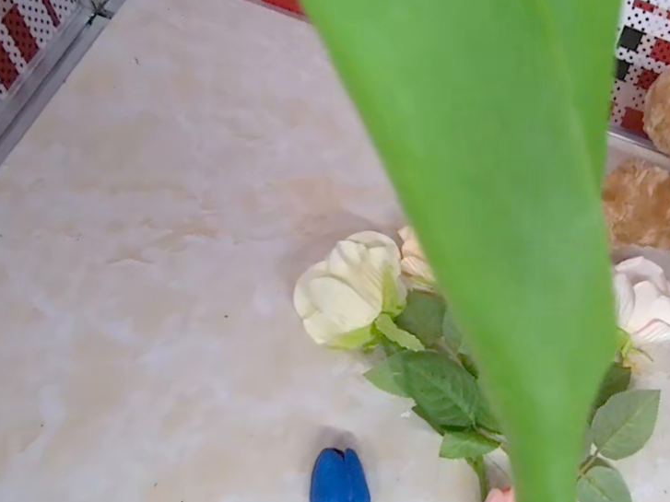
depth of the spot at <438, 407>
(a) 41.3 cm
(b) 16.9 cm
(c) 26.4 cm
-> (a) 41.3 cm
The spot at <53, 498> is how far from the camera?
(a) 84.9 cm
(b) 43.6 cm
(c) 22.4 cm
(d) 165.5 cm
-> (b) 43.6 cm
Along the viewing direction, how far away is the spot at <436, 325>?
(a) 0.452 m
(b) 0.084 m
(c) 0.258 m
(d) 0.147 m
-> (a) 0.452 m
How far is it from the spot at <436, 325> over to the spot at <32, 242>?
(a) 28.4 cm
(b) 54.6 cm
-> (a) 28.4 cm
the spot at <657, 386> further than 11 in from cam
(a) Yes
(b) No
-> (a) Yes
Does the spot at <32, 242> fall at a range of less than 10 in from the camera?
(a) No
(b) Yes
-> (a) No
